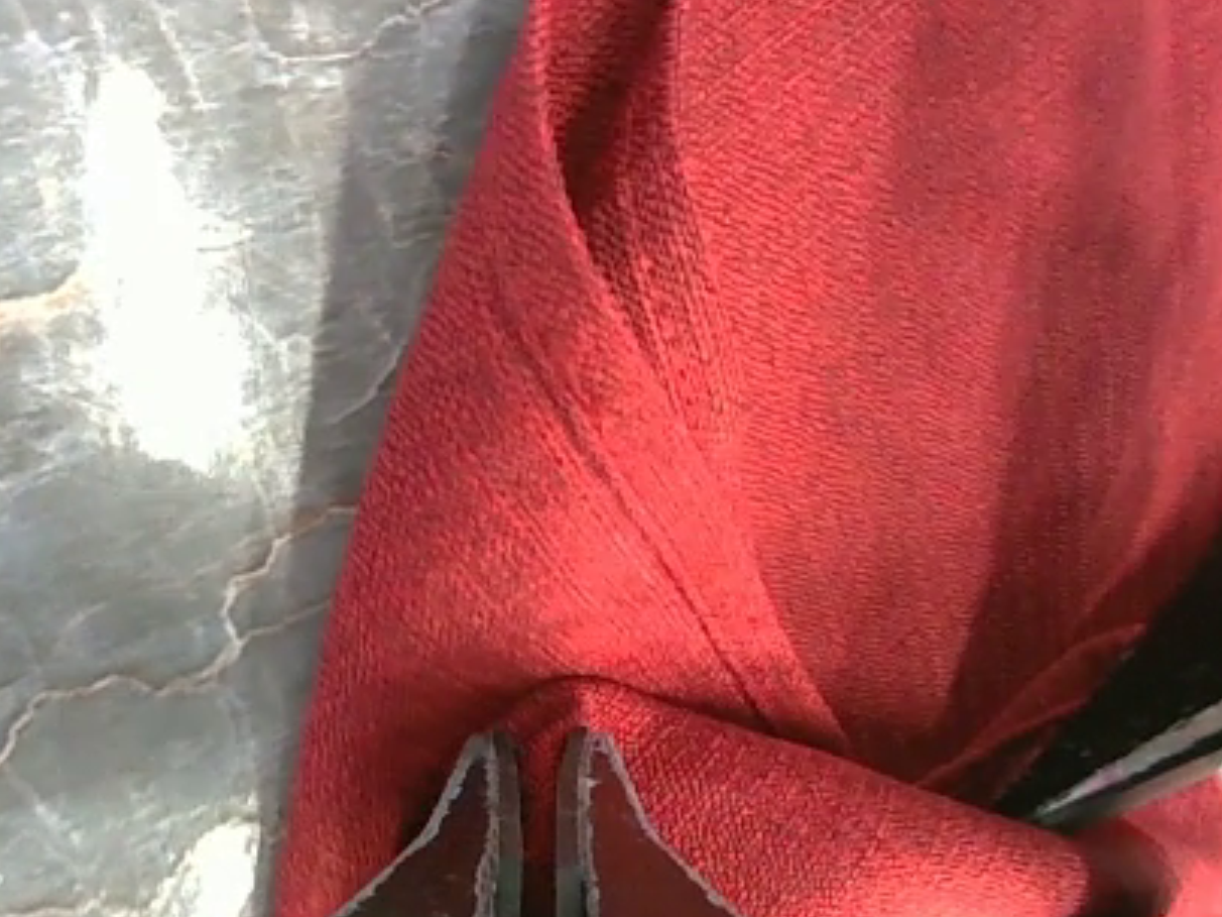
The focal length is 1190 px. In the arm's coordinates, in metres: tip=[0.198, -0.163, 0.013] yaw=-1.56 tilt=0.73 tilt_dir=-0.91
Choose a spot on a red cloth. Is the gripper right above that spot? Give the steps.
Red cloth: pixel (908, 249)
Spot straight below the gripper: (509, 736)
Error right in the image ≈ 0.067 m
Error up in the image ≈ 0.054 m
Image right, in the arm's axes = (cos(yaw), sin(yaw)) = (cos(-1.56), sin(-1.56)) = (0.011, -1.000)
Image up, in the arm's axes = (-sin(yaw), cos(yaw)) = (1.000, 0.011)
Move = error right * image right + error up * image up = 0.067 * (0.011, -1.000) + 0.054 * (1.000, 0.011) = (0.055, -0.066) m
New position = tip + move = (0.198, -0.163) + (0.055, -0.066) = (0.253, -0.229) m
Distance to move = sqrt(0.055^2 + (-0.066)^2) = 0.086 m
Lined up (within 0.02 m)? 0.086 >= 0.02, so no
